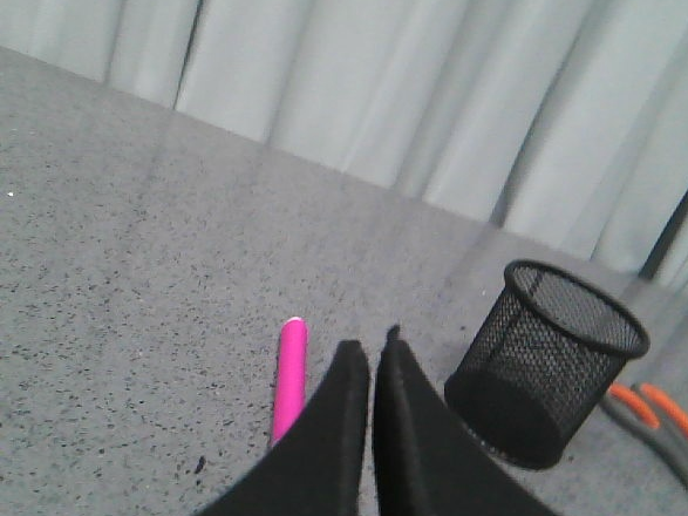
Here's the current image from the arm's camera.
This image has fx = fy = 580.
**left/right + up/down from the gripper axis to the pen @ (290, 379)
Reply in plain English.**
To line the gripper up with the pen @ (290, 379) in its own frame, it should move 0.043 m left and 0.118 m down.

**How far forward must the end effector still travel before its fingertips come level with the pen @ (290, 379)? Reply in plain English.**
Moving straight along its axis, the tool tip reaches the level of the pen @ (290, 379) after 0.163 m.

